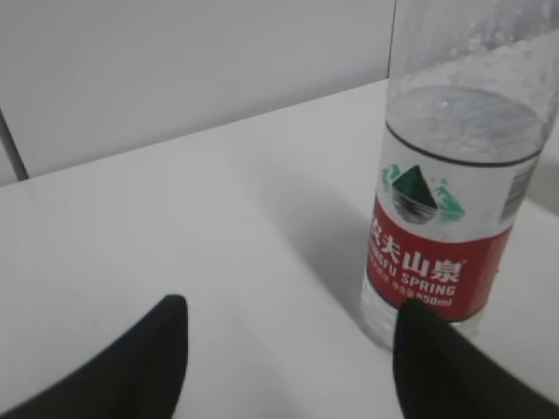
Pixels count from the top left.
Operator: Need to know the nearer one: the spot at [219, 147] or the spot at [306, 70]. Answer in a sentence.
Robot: Between the spot at [219, 147] and the spot at [306, 70], the lens is nearest to the spot at [219, 147].
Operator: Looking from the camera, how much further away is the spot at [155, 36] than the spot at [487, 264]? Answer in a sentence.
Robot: Depth-wise, the spot at [155, 36] exceeds the spot at [487, 264] by 19.4 cm.
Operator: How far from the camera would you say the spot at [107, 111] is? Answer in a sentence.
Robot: The distance from the camera to the spot at [107, 111] is 40.6 cm.
